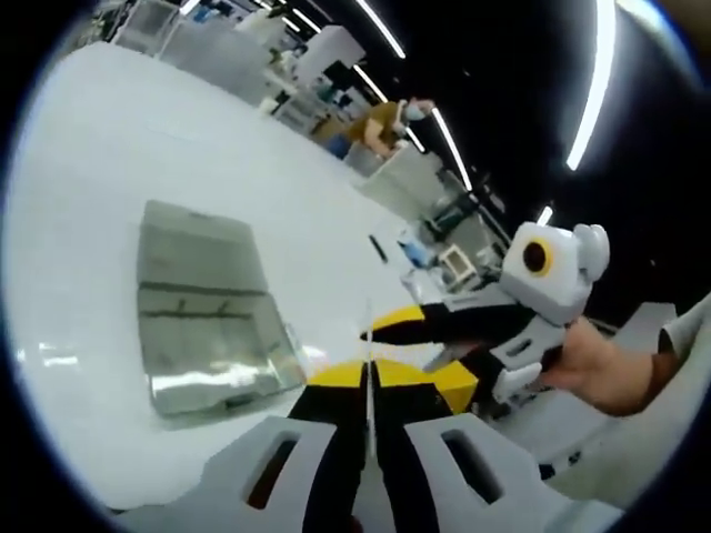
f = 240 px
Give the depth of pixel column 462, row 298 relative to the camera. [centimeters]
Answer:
18.3 cm.
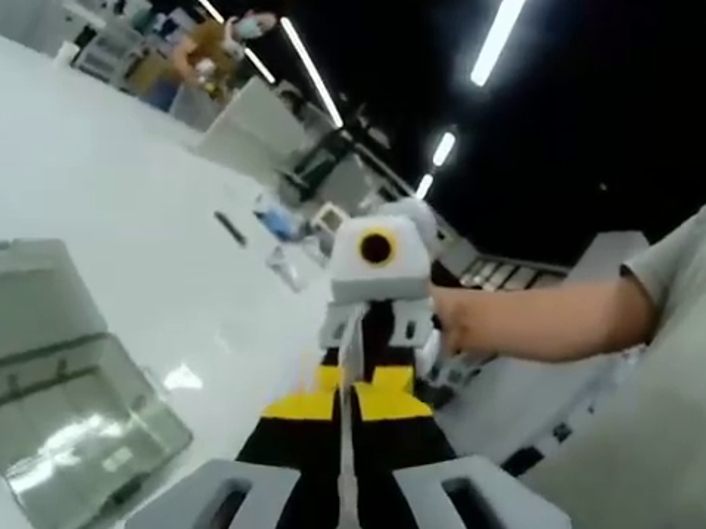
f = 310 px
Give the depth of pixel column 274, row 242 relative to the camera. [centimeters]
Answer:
96.4 cm.
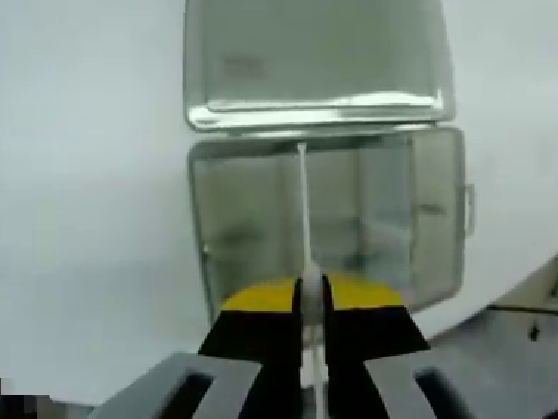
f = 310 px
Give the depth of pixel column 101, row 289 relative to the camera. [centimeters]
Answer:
17.5 cm.
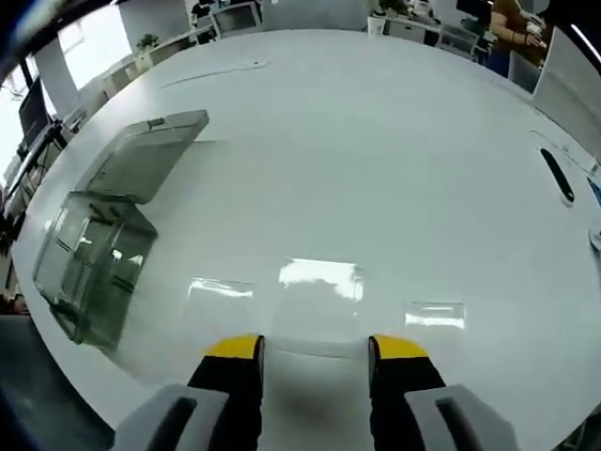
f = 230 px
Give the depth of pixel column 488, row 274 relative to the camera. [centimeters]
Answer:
12.6 cm.
